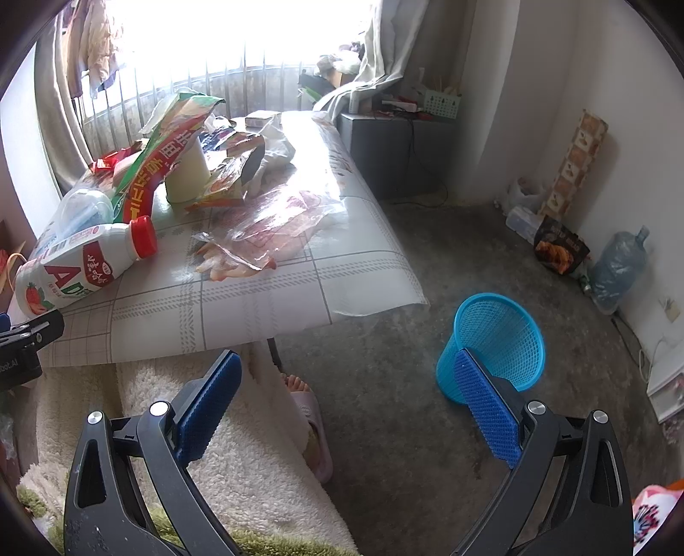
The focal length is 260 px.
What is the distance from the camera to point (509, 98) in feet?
2.61

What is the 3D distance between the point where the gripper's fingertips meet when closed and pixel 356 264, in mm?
111

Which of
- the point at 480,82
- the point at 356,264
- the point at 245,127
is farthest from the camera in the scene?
the point at 480,82

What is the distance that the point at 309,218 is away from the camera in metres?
0.25

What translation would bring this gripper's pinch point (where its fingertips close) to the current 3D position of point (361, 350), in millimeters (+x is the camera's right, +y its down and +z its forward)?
(36, 146, 577)

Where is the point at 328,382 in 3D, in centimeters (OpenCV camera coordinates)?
(-5.2, 25.2, 64.0)

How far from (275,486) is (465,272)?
0.95 metres

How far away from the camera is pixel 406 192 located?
1172 mm

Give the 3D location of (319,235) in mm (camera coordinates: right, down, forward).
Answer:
(-27, -45, 241)

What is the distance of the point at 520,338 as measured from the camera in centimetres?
56.7

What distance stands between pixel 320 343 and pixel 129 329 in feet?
1.87

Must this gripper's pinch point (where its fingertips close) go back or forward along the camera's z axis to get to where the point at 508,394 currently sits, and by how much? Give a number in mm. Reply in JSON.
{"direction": "back", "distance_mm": 58}

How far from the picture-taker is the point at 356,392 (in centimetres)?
62.8

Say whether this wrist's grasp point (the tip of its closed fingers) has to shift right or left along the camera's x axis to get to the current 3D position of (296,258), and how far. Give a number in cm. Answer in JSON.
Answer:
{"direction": "left", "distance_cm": 4.5}

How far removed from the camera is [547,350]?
0.73 metres

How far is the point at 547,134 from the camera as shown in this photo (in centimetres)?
101.3

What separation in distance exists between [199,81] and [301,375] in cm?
229.3

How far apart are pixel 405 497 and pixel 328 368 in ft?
1.30

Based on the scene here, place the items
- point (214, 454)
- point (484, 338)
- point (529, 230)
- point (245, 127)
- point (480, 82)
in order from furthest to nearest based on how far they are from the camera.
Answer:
point (529, 230) > point (480, 82) > point (484, 338) > point (245, 127) > point (214, 454)

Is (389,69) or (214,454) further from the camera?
(389,69)

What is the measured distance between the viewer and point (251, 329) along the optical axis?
0.18 meters

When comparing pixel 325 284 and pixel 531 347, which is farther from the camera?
pixel 531 347

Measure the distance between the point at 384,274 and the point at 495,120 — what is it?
1183 mm

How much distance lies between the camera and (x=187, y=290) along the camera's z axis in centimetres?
19.3

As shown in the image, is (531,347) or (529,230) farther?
(529,230)

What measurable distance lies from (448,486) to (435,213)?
1.10m

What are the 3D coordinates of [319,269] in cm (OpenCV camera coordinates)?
(-2.4, -1.2, 21.7)
